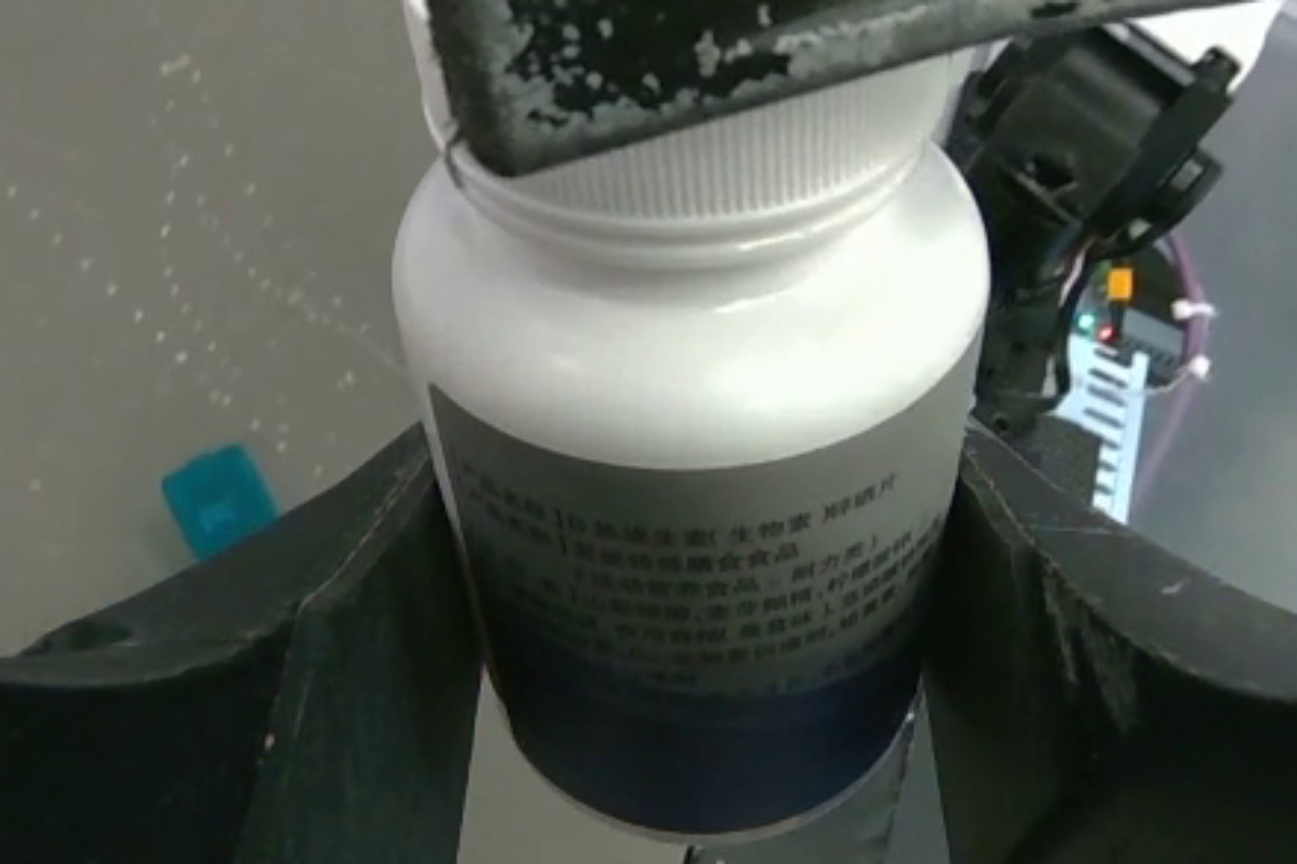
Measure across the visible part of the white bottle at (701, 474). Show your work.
True size: about 4.4 cm
Endpoints: (454, 521), (961, 425)
Apparent size = sqrt((961 - 454)^2 + (521 - 425)^2) = 516 px
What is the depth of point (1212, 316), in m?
0.543
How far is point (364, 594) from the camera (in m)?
0.086
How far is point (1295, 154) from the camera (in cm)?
61.4
